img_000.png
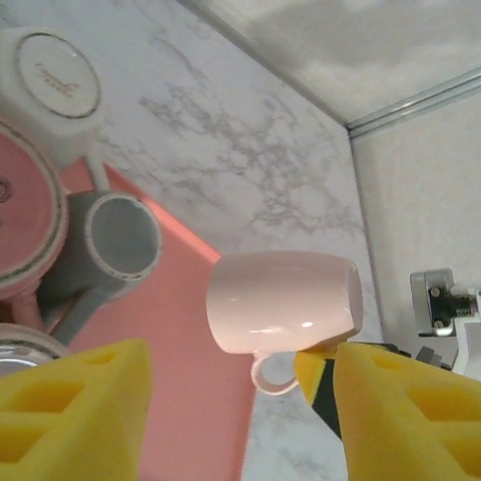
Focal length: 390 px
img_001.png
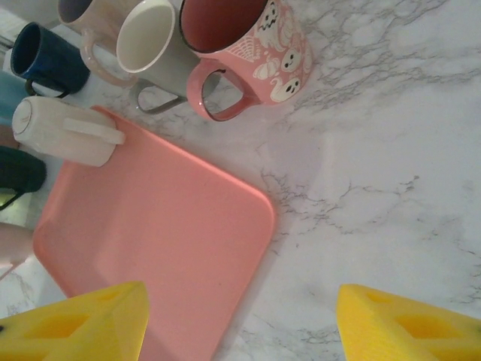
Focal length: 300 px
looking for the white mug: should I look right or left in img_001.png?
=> left
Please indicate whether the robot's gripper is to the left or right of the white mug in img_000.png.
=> right
